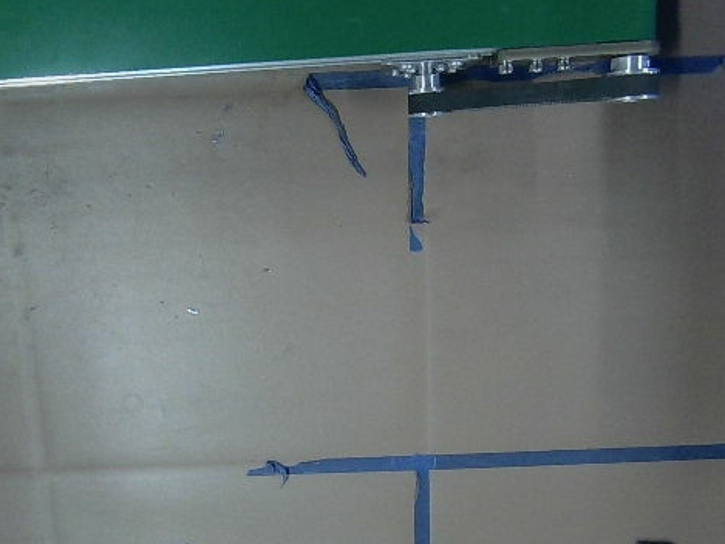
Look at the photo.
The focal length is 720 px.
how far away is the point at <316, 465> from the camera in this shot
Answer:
18.2 in
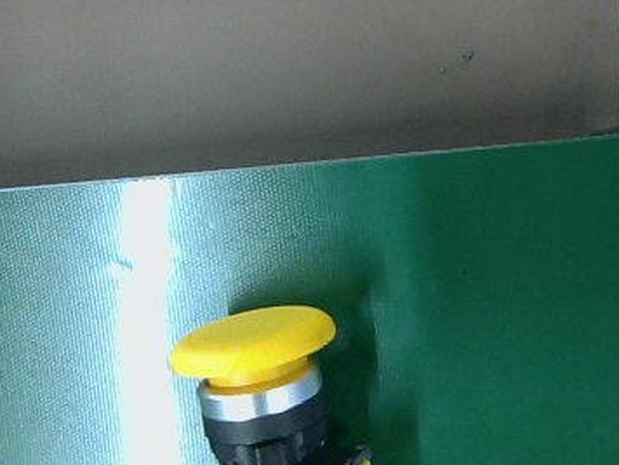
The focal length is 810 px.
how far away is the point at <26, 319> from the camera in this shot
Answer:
9.1 in
